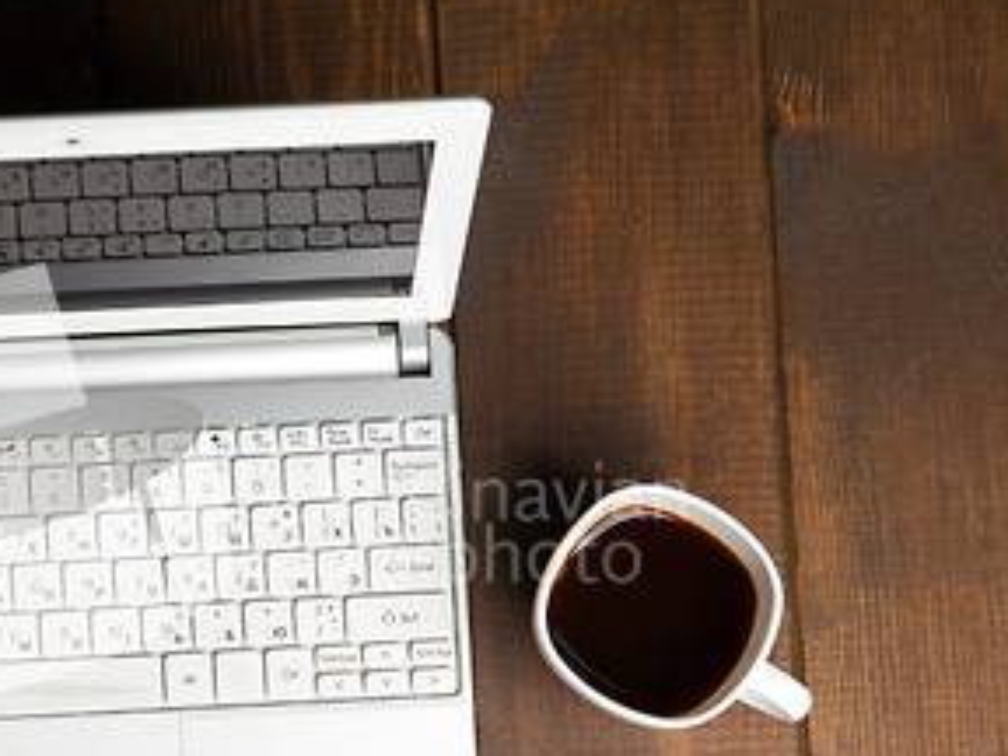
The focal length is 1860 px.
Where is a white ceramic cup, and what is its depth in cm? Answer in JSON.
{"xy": [754, 652], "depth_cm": 61.9}
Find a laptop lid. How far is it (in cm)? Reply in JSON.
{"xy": [50, 148], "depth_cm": 56.8}
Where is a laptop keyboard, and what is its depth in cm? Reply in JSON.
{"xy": [92, 572], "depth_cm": 63.9}
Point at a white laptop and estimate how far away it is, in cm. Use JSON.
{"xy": [89, 488], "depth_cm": 64.0}
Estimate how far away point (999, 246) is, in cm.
67.9
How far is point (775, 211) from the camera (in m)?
0.68
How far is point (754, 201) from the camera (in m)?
0.68
